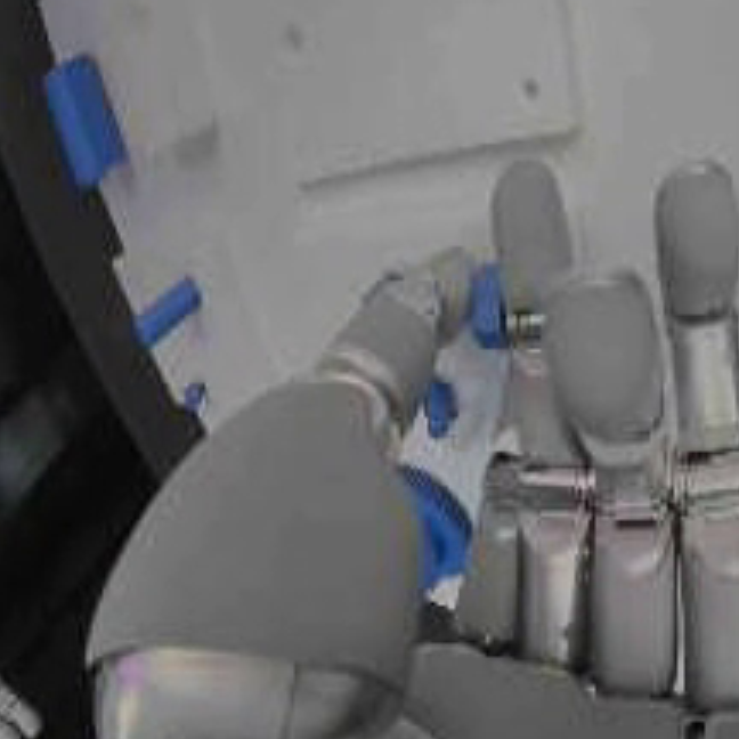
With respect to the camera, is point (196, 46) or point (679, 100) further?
point (196, 46)

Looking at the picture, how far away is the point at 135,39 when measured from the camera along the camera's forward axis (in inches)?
6.84

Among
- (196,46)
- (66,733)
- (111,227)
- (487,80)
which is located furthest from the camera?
(66,733)

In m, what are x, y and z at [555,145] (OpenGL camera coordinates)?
(0.050, 0.050, -0.114)

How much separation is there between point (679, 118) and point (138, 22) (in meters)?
0.20

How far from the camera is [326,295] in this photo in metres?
0.20

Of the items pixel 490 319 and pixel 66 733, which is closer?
pixel 490 319

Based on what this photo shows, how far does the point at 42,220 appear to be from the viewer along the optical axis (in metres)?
0.49

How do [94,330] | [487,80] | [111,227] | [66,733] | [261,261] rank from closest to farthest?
1. [487,80]
2. [261,261]
3. [111,227]
4. [94,330]
5. [66,733]

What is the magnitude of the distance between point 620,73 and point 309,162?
0.11m

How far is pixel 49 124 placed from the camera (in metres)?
0.35

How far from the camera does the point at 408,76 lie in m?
0.12

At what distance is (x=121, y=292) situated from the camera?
0.40 metres

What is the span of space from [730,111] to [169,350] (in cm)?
34.7

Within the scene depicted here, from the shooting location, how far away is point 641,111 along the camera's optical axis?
0.10 meters

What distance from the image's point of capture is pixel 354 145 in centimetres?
14.9

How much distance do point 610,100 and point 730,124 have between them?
0.102 ft

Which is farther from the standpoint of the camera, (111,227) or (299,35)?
(111,227)

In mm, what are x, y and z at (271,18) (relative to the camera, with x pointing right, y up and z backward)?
(-37, 98, -145)

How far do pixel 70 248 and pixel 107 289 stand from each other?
3.45 inches

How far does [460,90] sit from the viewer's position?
0.12 metres

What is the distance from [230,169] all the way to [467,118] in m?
0.13

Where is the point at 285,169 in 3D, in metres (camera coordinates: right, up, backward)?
(-0.035, 0.064, -0.178)
